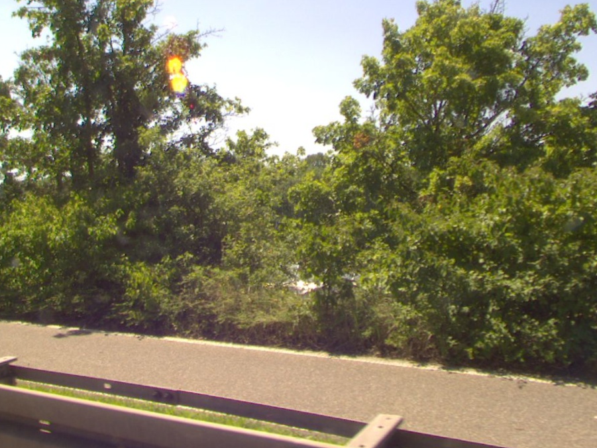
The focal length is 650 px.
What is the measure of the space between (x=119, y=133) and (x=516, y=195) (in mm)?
6893

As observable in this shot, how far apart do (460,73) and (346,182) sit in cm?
248

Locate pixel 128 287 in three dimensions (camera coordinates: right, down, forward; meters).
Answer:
(-2.04, 0.73, 7.57)

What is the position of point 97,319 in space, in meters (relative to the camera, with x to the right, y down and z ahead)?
(-2.47, 1.13, 7.72)

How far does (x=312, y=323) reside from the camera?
641 centimetres

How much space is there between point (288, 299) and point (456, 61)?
3291 mm

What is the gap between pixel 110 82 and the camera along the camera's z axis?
9987 millimetres

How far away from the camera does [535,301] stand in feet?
18.9

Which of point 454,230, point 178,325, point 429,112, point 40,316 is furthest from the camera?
point 429,112

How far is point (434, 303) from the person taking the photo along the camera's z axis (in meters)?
5.96

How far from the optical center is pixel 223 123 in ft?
34.9

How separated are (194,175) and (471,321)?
4.12 meters

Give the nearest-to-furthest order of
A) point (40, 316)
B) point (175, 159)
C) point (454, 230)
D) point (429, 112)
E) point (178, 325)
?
point (454, 230) < point (178, 325) < point (40, 316) < point (175, 159) < point (429, 112)

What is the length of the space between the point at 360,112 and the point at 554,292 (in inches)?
147

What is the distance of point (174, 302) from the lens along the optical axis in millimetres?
7250

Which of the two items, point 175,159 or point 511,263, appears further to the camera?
point 175,159

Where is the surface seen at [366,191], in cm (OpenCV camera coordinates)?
(88, -41, 882)

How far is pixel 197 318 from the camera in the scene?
7038mm

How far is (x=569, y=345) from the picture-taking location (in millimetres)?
5340

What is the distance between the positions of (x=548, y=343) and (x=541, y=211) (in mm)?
1180

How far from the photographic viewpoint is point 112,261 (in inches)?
346

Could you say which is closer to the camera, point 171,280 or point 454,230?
point 454,230
